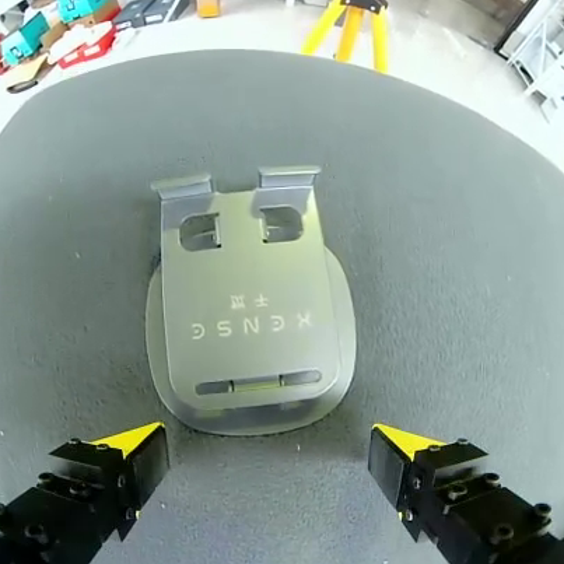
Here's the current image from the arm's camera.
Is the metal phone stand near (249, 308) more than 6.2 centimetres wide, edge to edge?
yep
